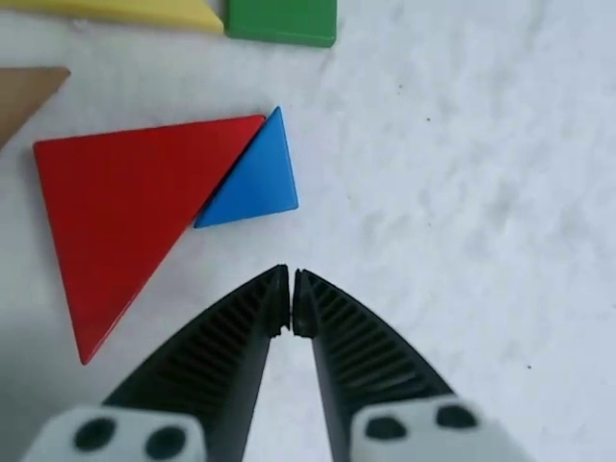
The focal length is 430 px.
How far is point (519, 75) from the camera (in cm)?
23.7
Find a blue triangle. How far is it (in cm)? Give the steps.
Position in the image: (252, 184)
Edge pixels: (234, 165), (295, 208)
Span in the image = √((295 - 234)² + (208 - 165)²) = 75 px
Physical span ≈ 3.3 cm
Distance = focal length × physical span / span in the image = 430 × 3.3 / 75 = 18.9 cm
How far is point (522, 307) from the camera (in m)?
0.239
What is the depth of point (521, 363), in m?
0.239
